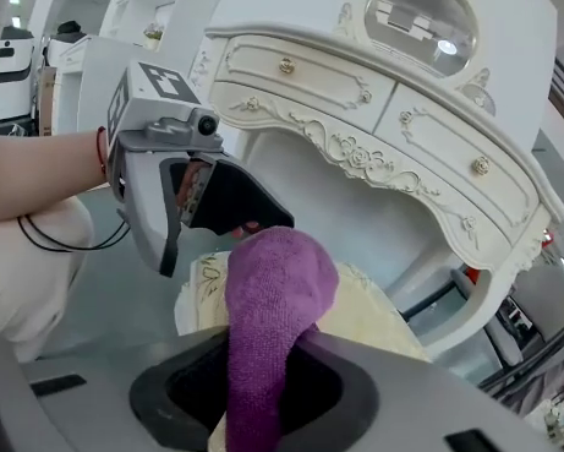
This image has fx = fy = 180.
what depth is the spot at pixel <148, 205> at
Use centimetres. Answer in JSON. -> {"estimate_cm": 8}
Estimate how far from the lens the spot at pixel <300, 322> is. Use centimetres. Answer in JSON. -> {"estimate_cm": 8}
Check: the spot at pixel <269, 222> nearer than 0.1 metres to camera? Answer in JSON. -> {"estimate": false}
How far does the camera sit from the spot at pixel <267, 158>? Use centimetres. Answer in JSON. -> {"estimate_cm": 83}
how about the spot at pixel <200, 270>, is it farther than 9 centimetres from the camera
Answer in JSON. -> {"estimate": true}
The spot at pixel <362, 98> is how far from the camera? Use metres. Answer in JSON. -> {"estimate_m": 0.31}
